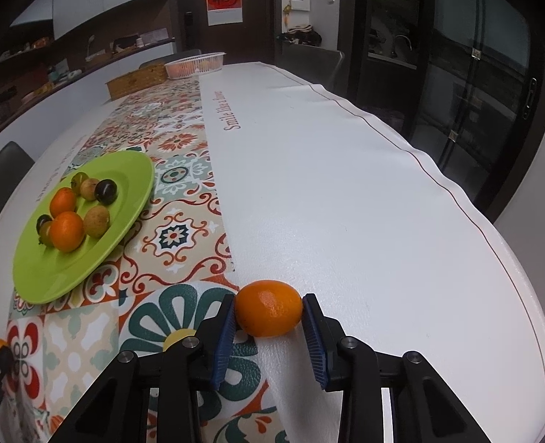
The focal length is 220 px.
> Need depth of the spot at pixel [406, 327] from the camera. I need it in inches.
4.6 inches
> Tell me the distance from the viewpoint to the spot at pixel [384, 367]. I need it in inches.
2.3 inches
> Tell me the distance between the camera and the spot at pixel [288, 299]. I need it in inches.
4.1 inches
